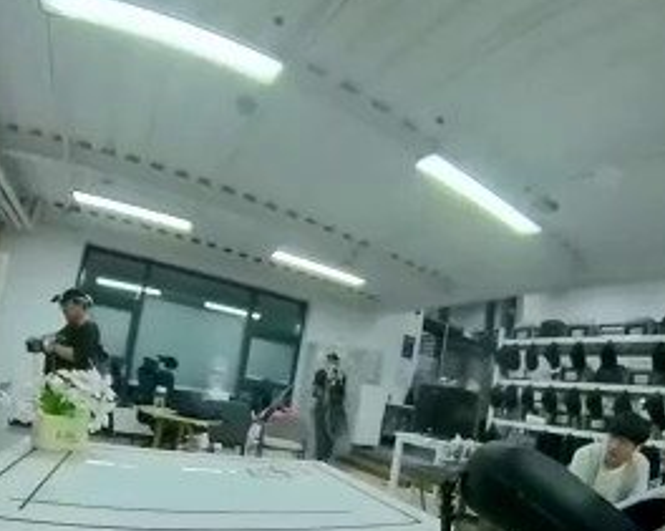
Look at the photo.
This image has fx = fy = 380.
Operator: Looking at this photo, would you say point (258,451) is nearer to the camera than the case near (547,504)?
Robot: No
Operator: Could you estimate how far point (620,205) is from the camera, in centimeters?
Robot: 267.0cm
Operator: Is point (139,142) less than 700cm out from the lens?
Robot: Yes
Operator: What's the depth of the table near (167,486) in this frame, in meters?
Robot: 0.586m
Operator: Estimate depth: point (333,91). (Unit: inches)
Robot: 97.7in
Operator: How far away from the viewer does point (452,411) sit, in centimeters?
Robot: 304.0cm
